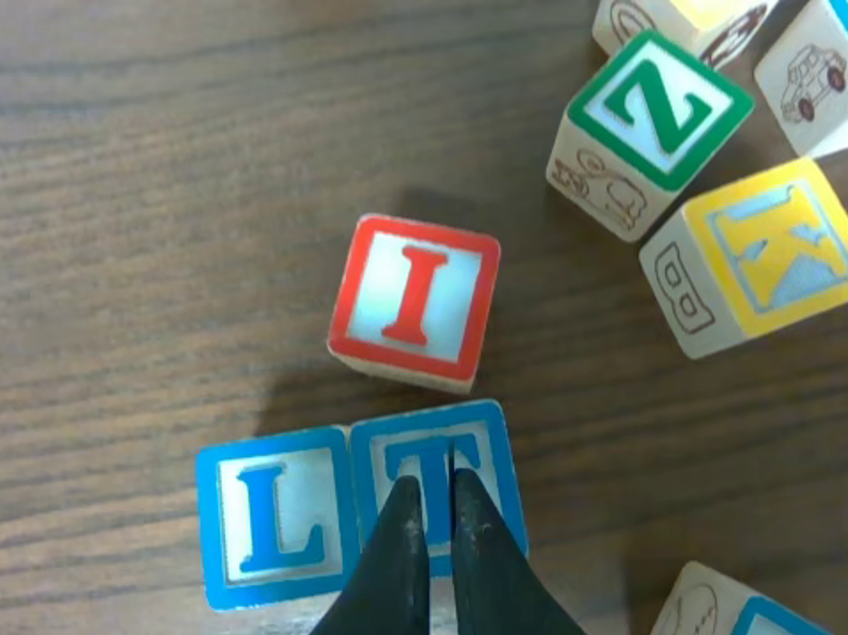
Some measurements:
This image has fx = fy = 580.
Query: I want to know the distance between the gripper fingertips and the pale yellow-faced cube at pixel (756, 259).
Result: The pale yellow-faced cube at pixel (756, 259) is 8.3 cm away.
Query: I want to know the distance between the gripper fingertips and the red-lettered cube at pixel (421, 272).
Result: The red-lettered cube at pixel (421, 272) is 4.9 cm away.
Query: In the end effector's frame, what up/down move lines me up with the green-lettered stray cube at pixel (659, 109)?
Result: The up/down offset of the green-lettered stray cube at pixel (659, 109) from the tool axis, in gripper coordinates, is 6.1 cm up.
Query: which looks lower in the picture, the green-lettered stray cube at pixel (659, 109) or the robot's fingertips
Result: In the picture, the robot's fingertips appear lower than the green-lettered stray cube at pixel (659, 109).
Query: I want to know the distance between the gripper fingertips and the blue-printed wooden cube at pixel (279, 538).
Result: The blue-printed wooden cube at pixel (279, 538) is 3.0 cm away.
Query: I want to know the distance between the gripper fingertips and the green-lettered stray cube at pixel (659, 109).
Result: The green-lettered stray cube at pixel (659, 109) is 9.8 cm away.
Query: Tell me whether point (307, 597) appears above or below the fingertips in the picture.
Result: Point (307, 597) appears below the fingertips in the picture.
